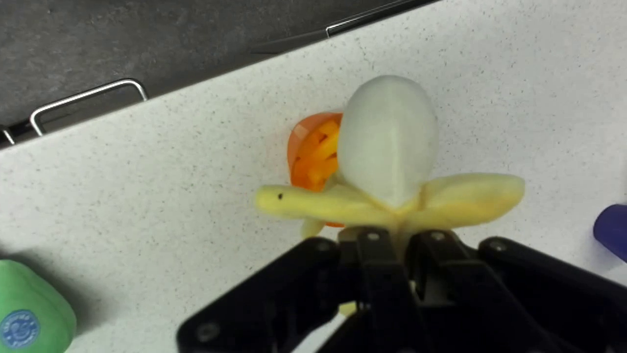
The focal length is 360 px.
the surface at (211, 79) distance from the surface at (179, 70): 89.6 cm
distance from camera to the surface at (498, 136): 34.2 cm
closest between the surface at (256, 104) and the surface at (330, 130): the surface at (330, 130)
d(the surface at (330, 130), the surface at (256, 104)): 7.6 cm
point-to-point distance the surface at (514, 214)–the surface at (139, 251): 36.7 cm
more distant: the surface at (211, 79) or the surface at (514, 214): the surface at (514, 214)
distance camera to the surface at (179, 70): 106.2 cm
